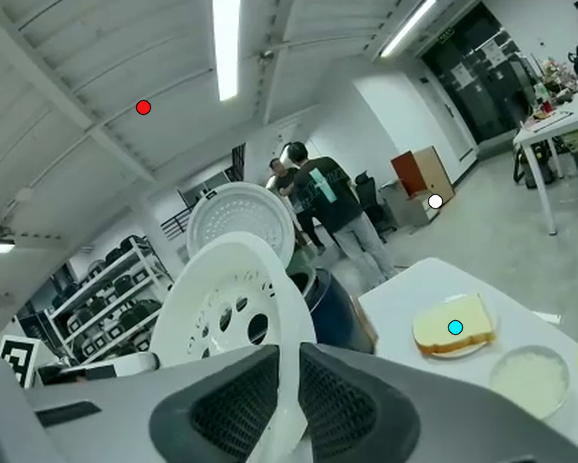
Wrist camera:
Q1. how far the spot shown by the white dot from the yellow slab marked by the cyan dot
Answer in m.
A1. The direct distance between the spot shown by the white dot and the yellow slab marked by the cyan dot works out to 2.96 m.

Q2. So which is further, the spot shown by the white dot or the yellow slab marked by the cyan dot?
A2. Of the pair the spot shown by the white dot and the yellow slab marked by the cyan dot, the one farther out is the spot shown by the white dot.

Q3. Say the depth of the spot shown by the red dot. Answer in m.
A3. The distance from the camera to the spot shown by the red dot is 1.71 m.

